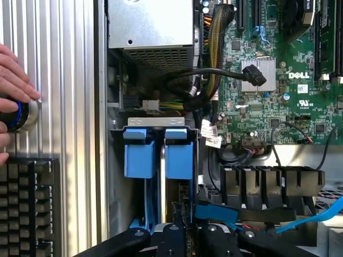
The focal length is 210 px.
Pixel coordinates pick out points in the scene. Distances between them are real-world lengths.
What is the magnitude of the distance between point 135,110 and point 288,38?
8.10 inches

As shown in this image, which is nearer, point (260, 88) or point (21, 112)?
point (260, 88)

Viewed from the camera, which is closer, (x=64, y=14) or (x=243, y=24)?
(x=243, y=24)

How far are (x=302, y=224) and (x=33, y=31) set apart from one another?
1.505 ft

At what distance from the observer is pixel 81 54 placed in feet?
1.101

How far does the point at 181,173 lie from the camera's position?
162 millimetres

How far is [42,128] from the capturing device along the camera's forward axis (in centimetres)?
34.4

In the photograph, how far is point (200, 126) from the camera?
0.243m

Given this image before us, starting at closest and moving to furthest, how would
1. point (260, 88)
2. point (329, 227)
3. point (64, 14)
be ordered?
point (329, 227) → point (260, 88) → point (64, 14)

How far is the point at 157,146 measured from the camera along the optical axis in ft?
0.575

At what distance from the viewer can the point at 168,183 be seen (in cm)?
16.9

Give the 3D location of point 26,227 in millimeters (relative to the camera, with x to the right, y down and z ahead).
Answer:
(-216, 144, 312)

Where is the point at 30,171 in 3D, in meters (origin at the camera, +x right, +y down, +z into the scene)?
(-0.210, 0.061, 0.311)

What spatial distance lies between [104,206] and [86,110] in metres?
0.220

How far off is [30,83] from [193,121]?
0.873ft

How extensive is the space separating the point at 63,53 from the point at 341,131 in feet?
1.397

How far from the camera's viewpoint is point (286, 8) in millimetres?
251

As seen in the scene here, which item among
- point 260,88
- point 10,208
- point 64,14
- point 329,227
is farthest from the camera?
point 64,14

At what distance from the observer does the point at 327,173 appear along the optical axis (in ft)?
0.962

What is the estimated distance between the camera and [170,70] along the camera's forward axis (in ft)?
0.706

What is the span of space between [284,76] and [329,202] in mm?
164

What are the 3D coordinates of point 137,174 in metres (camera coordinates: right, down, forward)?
(-0.026, 0.034, 0.165)

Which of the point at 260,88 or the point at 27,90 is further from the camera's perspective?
the point at 27,90
